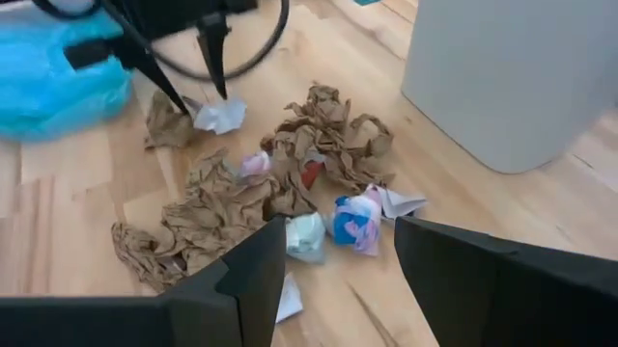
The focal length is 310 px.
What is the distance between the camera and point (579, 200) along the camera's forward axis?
0.308 m

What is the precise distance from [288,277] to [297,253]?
2.0cm

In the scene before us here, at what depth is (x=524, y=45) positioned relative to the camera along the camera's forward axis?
24.6 cm

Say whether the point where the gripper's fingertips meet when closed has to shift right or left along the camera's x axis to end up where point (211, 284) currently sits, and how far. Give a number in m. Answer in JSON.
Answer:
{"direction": "left", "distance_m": 0.031}

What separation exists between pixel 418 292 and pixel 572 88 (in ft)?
0.820

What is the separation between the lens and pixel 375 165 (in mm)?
326

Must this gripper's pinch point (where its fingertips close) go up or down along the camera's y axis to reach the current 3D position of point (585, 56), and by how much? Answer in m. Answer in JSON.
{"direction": "up", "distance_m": 0.103}

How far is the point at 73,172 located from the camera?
32.6 cm

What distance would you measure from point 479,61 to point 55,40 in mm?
498

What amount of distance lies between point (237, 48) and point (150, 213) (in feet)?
0.940

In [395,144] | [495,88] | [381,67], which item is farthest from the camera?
[381,67]

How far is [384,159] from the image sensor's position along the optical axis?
34.0 centimetres

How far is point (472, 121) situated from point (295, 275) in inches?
9.29

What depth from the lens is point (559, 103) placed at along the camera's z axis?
253 mm

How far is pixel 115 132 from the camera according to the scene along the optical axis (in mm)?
361

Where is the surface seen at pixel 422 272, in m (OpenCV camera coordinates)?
(0.030, 0.026, 0.084)

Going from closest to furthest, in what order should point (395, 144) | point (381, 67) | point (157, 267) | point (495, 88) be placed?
point (157, 267) → point (495, 88) → point (395, 144) → point (381, 67)

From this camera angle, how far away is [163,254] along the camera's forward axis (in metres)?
0.246

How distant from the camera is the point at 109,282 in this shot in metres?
0.257

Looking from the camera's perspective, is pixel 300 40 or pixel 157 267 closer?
pixel 157 267

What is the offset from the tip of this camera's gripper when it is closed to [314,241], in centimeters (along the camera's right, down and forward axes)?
(-0.8, 3.4, 14.1)

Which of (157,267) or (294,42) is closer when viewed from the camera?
(157,267)

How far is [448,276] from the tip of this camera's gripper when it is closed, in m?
0.044

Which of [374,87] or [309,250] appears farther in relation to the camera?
[374,87]

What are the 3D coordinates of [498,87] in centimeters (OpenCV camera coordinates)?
(17.1, -8.0, 28.2)

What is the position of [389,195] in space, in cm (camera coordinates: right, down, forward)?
(7.5, 1.9, 29.6)
